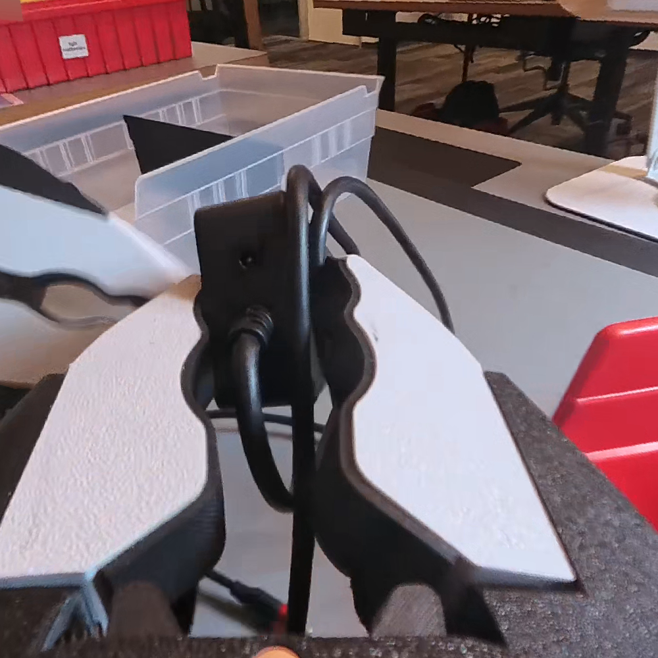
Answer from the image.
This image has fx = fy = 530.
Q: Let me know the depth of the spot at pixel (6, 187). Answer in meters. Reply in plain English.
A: Looks like 0.161 meters.
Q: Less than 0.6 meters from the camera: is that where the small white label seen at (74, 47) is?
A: no
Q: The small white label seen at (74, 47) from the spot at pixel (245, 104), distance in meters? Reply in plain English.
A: Close to 0.406 meters.
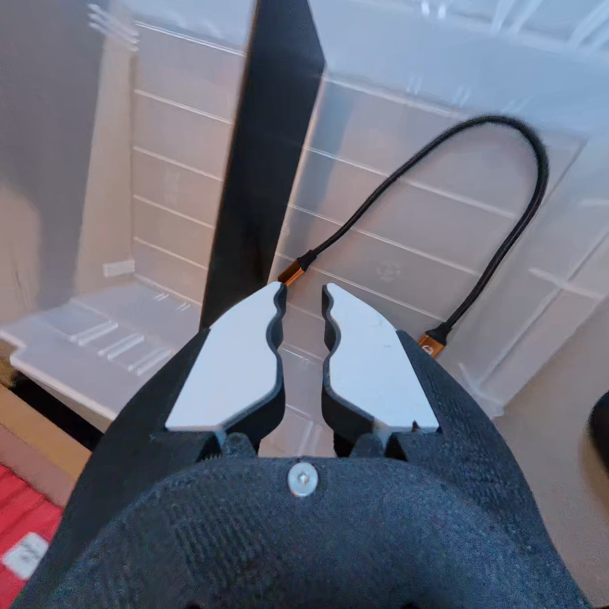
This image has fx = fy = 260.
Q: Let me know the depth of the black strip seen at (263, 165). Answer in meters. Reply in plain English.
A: Looks like 0.115 meters.
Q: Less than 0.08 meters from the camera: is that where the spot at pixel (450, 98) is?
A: no
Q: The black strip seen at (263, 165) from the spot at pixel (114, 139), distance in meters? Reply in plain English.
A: Close to 0.159 meters.
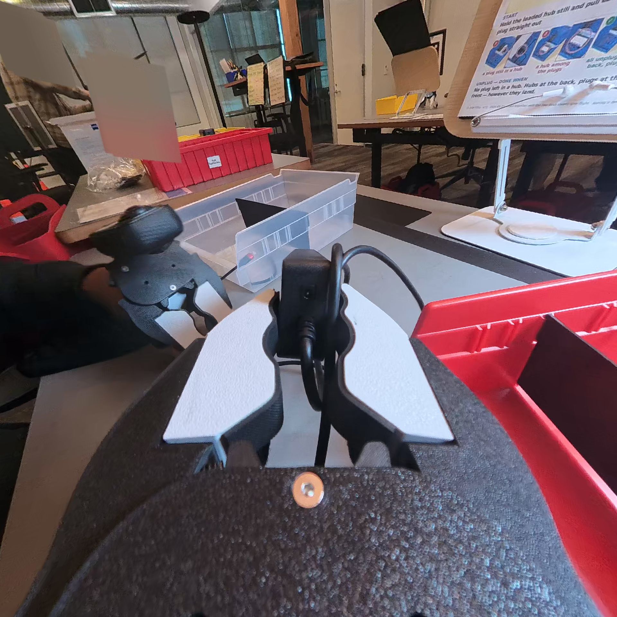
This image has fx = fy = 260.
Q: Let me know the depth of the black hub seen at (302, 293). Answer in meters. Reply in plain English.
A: Looks like 0.110 meters.
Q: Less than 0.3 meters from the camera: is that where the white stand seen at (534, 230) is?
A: no
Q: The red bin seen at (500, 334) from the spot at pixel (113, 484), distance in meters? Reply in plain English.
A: Close to 0.231 meters.
